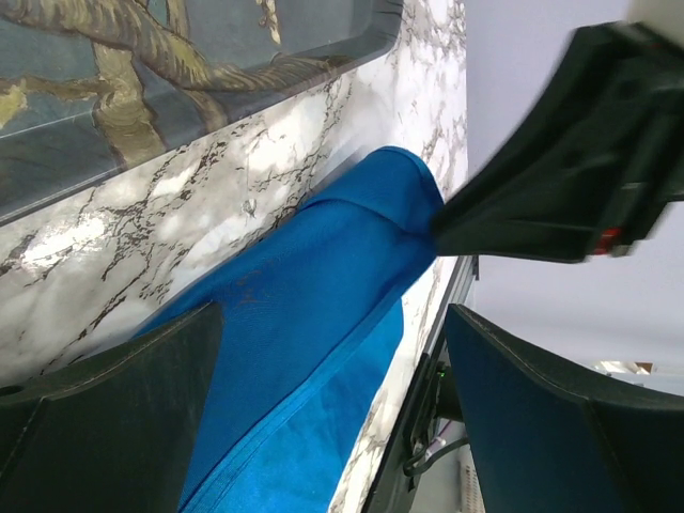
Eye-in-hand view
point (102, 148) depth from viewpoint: 9.7 cm.
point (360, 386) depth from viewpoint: 26.7 cm.
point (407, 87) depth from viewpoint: 34.0 cm.
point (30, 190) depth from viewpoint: 8.2 cm.
